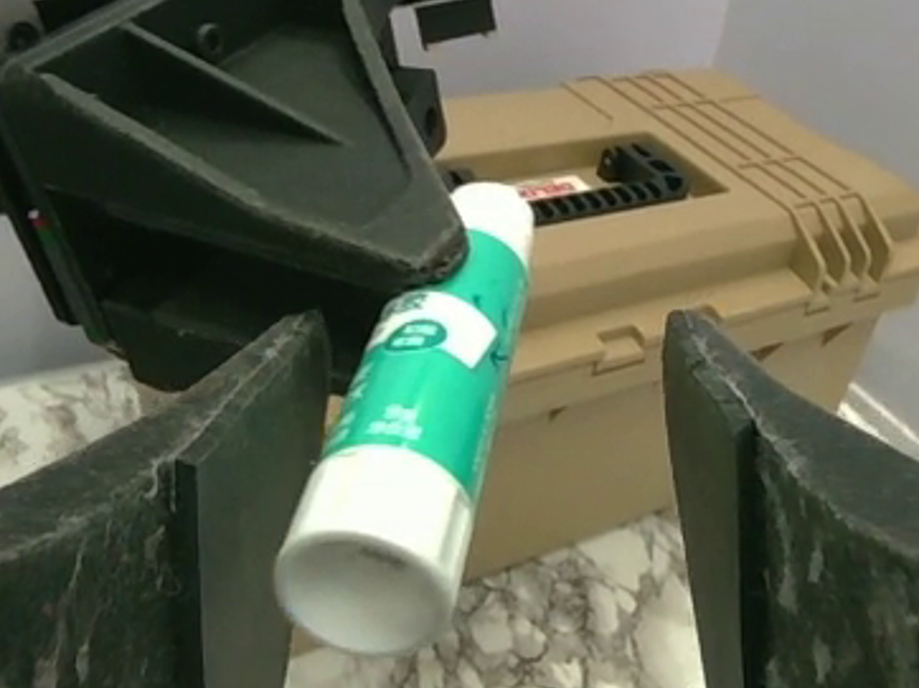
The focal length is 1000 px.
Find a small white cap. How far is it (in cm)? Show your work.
Position in the image: (374, 557)
Opposite edges: (348, 651), (399, 449)
Size in pixels = sqrt((399 - 348)^2 + (651 - 449)^2) = 208 px
Real size: about 2.3 cm
Distance from the camera = focal length * real size / size in pixels = 1000 * 2.3 / 208 = 11.1 cm
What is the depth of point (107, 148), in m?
0.155
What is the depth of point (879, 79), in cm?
73.7
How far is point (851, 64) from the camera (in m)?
0.757
